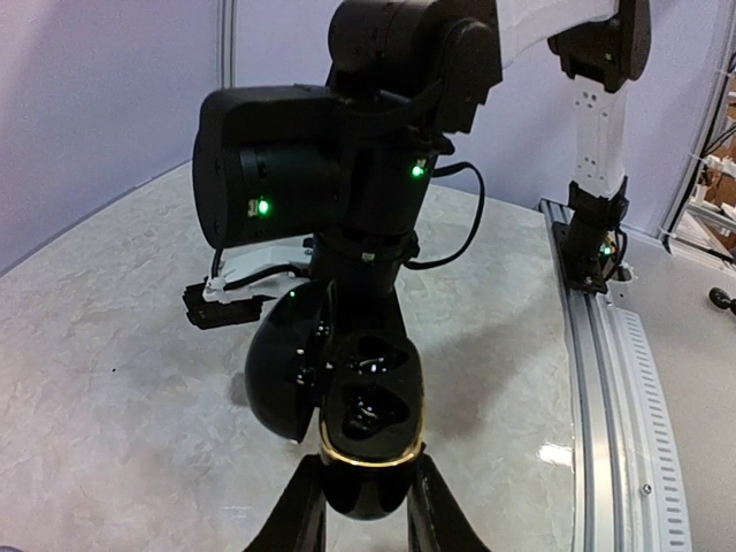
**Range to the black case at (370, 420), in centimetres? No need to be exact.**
about 8 centimetres

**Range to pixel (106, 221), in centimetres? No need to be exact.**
about 52 centimetres

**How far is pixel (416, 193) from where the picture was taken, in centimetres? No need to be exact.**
about 20 centimetres

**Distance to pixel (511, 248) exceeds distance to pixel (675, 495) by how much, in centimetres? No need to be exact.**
about 32 centimetres

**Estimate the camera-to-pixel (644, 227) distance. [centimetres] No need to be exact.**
about 69 centimetres

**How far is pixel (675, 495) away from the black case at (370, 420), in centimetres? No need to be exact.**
about 37 centimetres

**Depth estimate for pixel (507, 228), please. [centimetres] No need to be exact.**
about 61 centimetres

